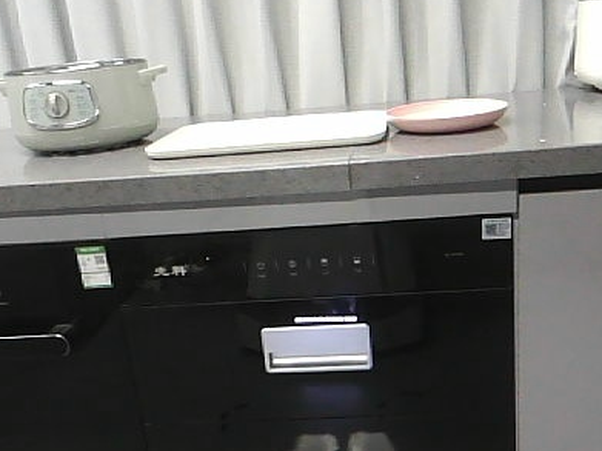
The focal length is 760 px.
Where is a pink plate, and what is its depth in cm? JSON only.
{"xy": [456, 120], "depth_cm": 114.3}
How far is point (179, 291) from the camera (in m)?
1.143
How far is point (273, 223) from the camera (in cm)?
108.8
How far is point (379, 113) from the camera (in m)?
1.346
